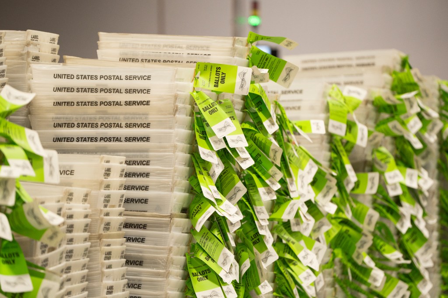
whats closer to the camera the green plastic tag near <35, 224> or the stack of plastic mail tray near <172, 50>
the green plastic tag

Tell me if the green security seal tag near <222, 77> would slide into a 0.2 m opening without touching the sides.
yes

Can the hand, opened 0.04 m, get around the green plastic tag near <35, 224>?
no

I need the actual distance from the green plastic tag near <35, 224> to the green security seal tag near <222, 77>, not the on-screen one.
0.8 m

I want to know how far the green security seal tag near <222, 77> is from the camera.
2.4 m

